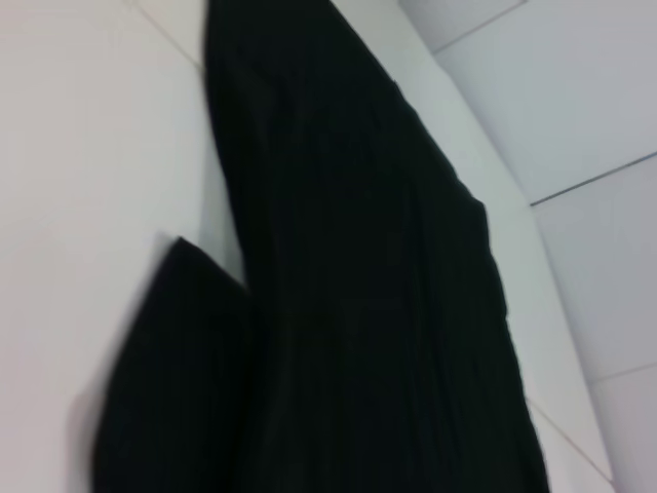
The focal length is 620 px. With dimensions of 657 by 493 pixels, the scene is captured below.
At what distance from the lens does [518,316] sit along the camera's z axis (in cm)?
81.1

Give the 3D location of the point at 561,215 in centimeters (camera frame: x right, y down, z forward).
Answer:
(46.0, -6.8, 121.0)

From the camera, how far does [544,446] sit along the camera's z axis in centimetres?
69.2

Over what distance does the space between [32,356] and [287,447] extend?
13.4 centimetres

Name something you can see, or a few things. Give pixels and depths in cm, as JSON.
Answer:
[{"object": "shirt", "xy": [370, 309], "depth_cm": 44.0}]

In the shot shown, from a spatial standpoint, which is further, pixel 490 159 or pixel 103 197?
pixel 490 159

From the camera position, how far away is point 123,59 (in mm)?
317

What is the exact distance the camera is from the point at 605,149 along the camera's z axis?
1.16 meters

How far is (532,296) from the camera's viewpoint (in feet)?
3.05

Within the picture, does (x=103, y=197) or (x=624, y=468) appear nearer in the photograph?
(x=103, y=197)

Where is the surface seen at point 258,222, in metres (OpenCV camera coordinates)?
(-0.036, -0.016, 0.358)

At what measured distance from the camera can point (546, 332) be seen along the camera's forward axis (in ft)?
3.02

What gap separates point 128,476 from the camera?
0.23 m

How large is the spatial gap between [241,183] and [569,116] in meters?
0.93

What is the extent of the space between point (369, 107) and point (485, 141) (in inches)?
21.81

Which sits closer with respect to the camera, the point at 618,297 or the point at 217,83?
the point at 217,83

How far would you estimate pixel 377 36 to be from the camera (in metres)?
0.75

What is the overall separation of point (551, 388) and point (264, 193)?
589mm
